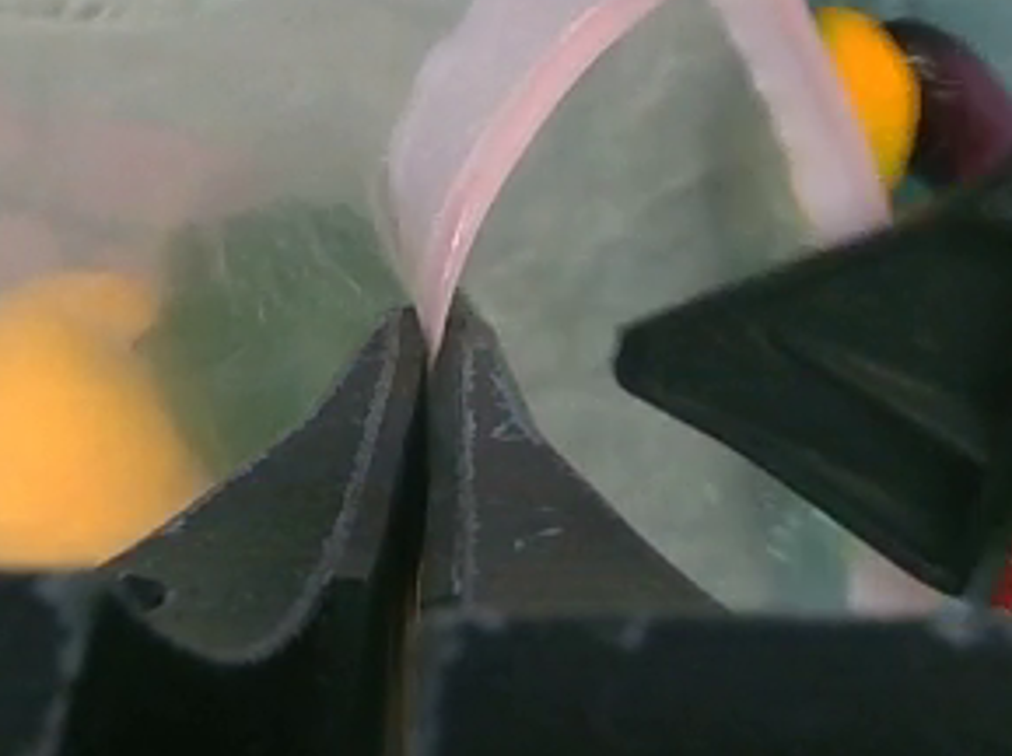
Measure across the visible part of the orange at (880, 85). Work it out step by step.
True size ≈ 5.9 cm
Opposite edges: (847, 8), (909, 153)
Apparent size = √((909 - 847)² + (153 - 8)²) = 158 px
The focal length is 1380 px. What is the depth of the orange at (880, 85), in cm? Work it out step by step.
Depth = focal length × true size / apparent size = 1380 × 5.9 / 158 = 51.5 cm
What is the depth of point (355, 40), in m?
0.481
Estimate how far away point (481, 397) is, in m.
0.116
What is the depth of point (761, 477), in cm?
51.5
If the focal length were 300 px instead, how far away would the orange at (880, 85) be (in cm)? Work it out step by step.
Depth = focal length × true size / apparent size = 300 × 5.9 / 158 = 11.2 cm
